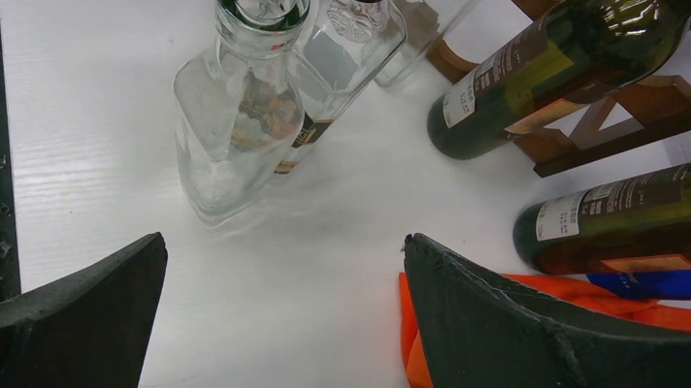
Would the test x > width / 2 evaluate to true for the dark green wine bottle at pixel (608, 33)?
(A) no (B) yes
B
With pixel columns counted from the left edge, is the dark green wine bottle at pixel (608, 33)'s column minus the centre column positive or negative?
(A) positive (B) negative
A
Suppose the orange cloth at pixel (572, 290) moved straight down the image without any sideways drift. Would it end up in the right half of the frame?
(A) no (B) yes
B
